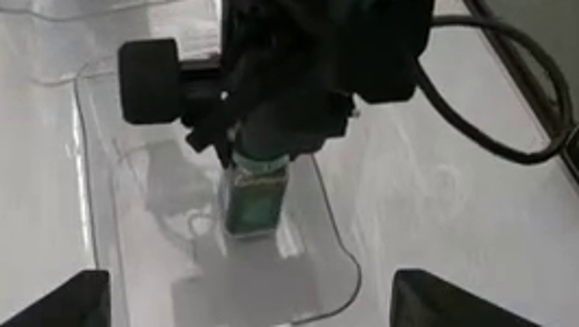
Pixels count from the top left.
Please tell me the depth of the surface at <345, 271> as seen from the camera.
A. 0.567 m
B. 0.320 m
A

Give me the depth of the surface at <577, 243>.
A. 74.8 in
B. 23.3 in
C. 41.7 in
B

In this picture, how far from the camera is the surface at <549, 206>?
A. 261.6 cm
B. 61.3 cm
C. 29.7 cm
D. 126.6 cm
B

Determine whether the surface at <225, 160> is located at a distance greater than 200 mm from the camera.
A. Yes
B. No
A

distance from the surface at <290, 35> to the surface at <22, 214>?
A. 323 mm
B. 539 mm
A

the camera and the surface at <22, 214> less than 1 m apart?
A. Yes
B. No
A

